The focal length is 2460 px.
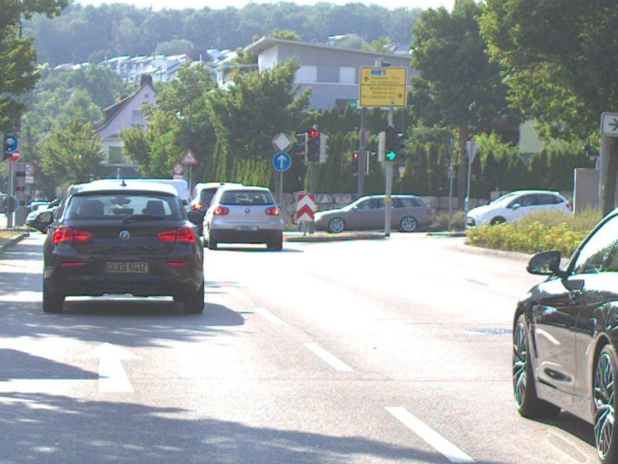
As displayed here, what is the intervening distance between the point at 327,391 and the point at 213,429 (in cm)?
282

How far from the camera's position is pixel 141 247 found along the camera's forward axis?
26062mm

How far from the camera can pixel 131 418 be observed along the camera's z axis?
15.3m

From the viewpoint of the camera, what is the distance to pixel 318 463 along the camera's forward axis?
12.9 m

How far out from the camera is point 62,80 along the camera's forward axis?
6527 centimetres

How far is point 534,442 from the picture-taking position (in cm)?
1421

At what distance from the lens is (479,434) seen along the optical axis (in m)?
14.8

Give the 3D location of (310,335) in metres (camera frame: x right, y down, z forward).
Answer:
(0.01, 0.99, 23.53)

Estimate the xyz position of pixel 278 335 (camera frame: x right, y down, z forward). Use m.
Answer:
(-0.29, 0.98, 23.47)

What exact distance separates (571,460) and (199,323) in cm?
1214

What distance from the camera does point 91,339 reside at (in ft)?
73.6

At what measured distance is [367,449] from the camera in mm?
13685

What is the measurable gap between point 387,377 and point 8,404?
3610mm

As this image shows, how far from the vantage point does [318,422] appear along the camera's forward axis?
15177 mm

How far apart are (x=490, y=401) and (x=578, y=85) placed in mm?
35956

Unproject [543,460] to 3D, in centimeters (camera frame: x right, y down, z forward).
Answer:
(127, 122, 1336)
